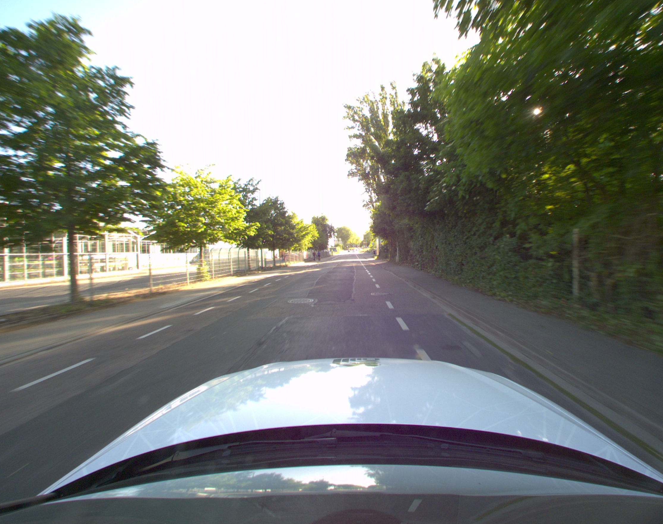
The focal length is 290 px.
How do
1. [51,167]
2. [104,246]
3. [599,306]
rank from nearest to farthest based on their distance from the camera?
[599,306] < [51,167] < [104,246]

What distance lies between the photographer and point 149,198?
32.1 feet

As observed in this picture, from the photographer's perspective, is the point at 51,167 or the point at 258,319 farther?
the point at 51,167

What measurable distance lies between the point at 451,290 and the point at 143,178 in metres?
10.5

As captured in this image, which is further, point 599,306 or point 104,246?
point 104,246

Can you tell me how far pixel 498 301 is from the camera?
6.95 meters

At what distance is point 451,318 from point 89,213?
10.2m

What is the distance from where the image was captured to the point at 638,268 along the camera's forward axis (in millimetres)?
4287

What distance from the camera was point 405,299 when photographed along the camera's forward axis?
27.7 feet

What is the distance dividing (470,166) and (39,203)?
1108 cm

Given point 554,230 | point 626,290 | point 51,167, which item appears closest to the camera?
point 626,290

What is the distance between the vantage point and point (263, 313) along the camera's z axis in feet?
23.7

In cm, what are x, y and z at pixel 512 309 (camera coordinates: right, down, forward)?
(392, 101, 597)

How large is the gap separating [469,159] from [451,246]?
727 cm

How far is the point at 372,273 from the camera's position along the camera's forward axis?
1720cm

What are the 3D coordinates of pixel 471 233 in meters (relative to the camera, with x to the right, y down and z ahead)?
(5.16, -1.05, 10.14)

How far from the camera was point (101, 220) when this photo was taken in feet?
35.3

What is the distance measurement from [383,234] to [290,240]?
10.2m

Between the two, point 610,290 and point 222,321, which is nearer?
point 610,290

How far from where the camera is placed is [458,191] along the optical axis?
8.48 m

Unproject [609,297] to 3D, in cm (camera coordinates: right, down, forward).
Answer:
(485, 62, 469)

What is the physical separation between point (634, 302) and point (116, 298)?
13.5 meters

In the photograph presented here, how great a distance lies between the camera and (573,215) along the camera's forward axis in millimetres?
6641
